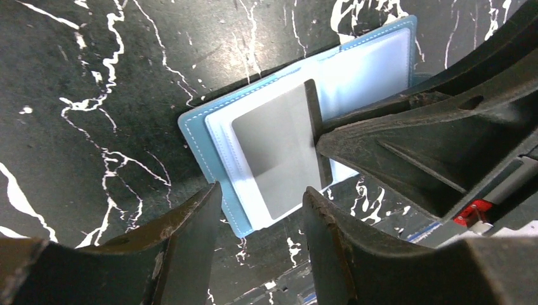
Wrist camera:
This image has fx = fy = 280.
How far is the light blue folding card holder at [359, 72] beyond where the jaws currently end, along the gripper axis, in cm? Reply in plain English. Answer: In the pointing direction, the distance still to close between the jaws and the light blue folding card holder is 6.4 centimeters.
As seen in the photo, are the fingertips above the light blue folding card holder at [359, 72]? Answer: No.
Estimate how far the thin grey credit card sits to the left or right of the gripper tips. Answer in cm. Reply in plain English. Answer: The lateral offset of the thin grey credit card from the gripper fingertips is 1.0 centimeters to the right.
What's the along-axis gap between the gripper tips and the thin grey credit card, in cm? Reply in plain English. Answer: Depth-wise, along the approach, the thin grey credit card lies in front of the fingers by 3.1 centimeters.
